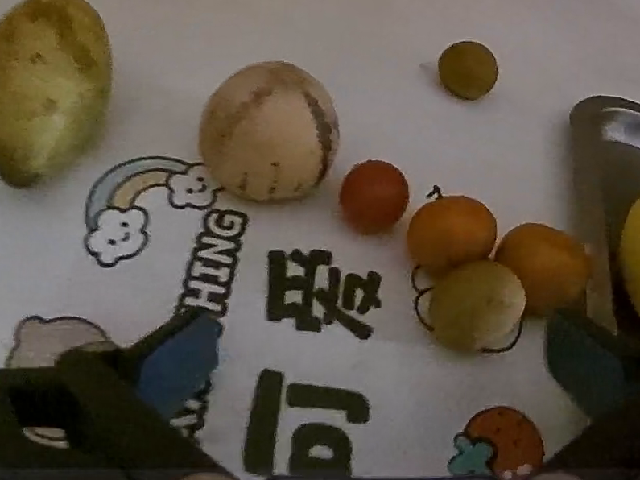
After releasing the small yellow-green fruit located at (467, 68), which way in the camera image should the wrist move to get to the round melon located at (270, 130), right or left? left
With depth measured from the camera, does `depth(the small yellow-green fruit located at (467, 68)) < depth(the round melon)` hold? no
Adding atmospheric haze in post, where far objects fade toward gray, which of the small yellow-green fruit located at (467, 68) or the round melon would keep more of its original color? the round melon
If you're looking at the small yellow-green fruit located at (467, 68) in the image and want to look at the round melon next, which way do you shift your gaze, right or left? left
